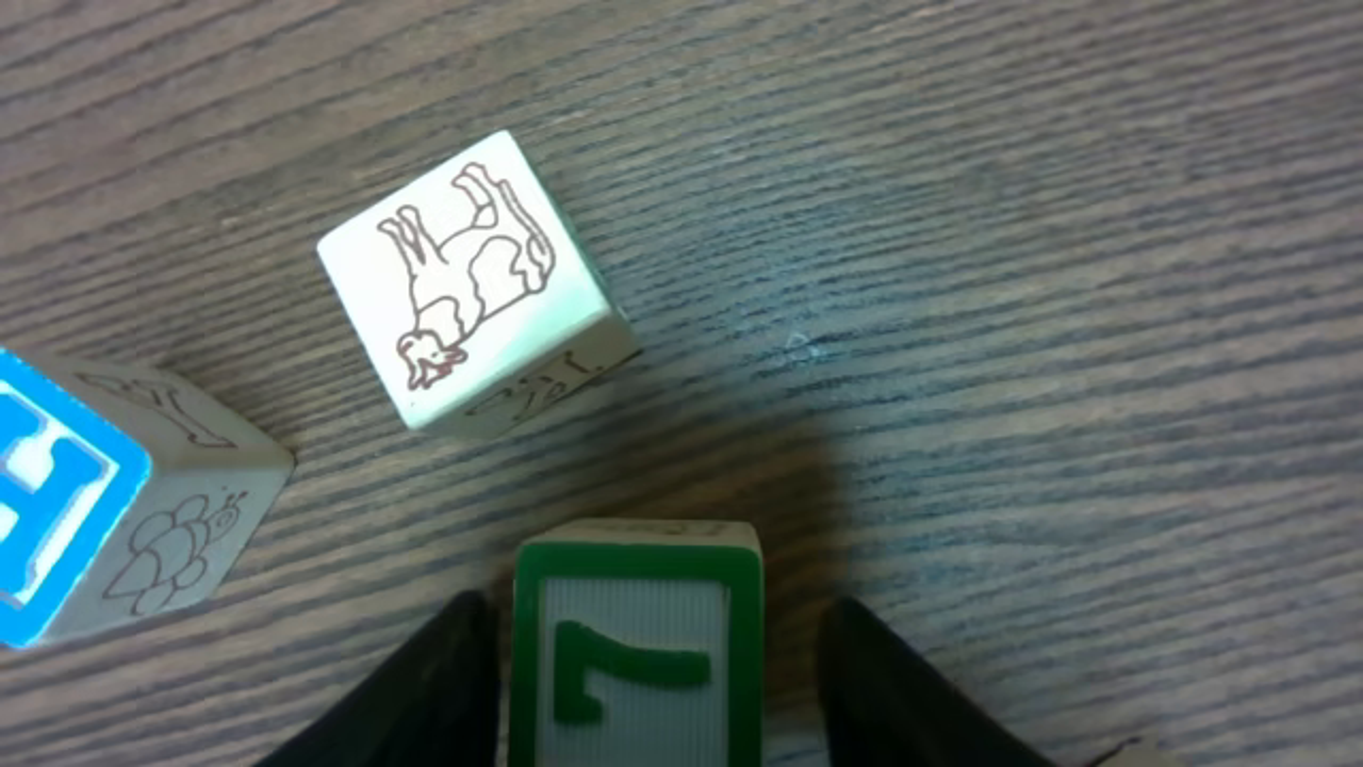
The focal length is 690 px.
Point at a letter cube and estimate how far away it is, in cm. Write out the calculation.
Position in the image: (635, 661)
Opposite edges: (514, 643), (761, 643)
Span in the image = 761 − 514 = 247 px
Actual span ≈ 2.7 cm
Depth = focal length × actual span ÷ span in the image = 690 × 2.7 ÷ 247 = 7.5 cm
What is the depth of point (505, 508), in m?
0.114
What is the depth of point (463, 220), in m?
0.087
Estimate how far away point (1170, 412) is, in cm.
10.7
